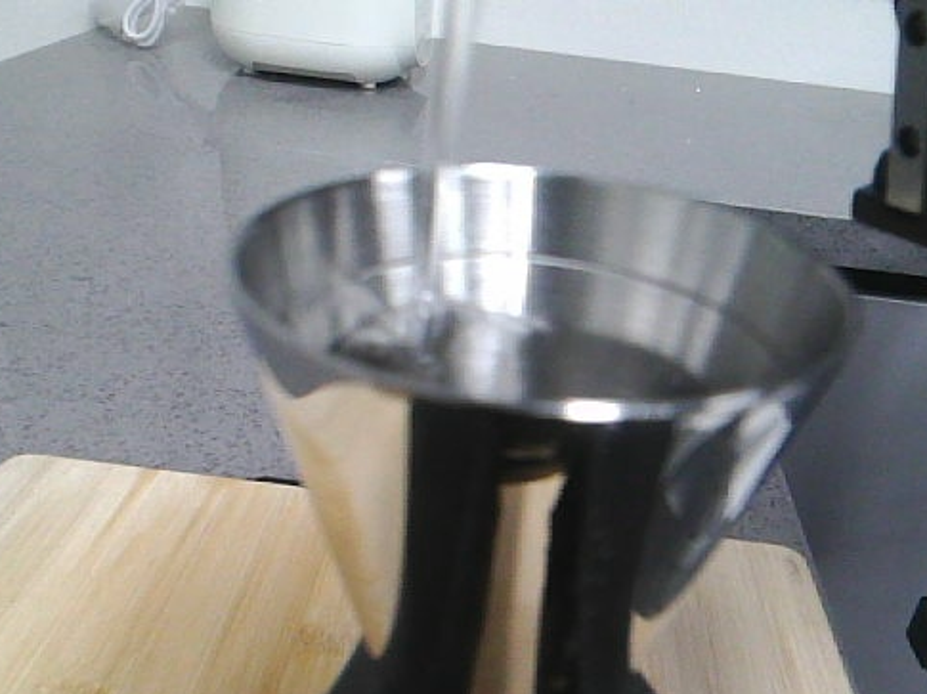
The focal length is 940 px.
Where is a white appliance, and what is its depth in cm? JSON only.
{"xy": [366, 43], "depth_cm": 90.9}
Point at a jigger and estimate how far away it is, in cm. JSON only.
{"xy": [473, 440], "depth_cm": 5.7}
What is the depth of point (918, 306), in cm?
78.1
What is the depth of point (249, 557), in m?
0.30
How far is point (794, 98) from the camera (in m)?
1.17
